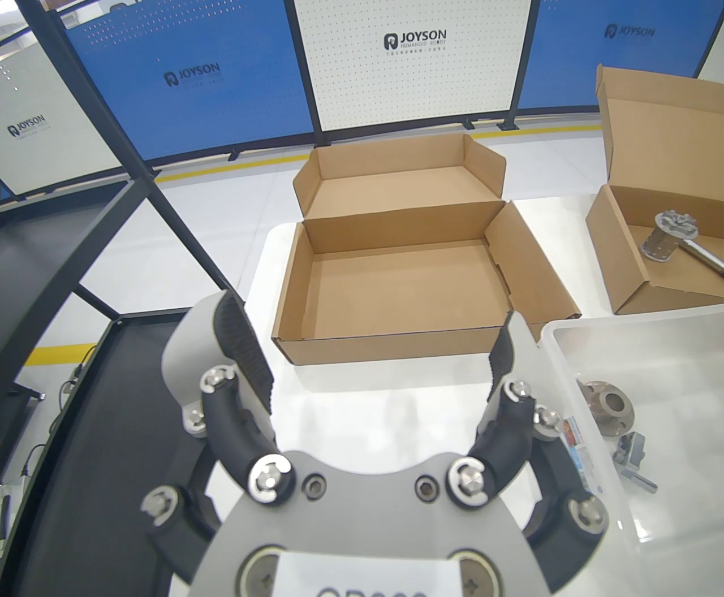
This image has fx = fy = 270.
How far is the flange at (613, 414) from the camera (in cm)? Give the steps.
Physical size ≈ 5.6 cm
Edges: (598, 380), (623, 434)
Apparent size = √((623 − 598)² + (434 − 380)²) = 60 px
Distance = focal length × physical size ÷ apparent size = 270 × 5.6 ÷ 60 = 25.2 cm
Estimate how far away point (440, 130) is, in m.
1.923
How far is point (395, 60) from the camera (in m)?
1.603
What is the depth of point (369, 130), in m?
1.897
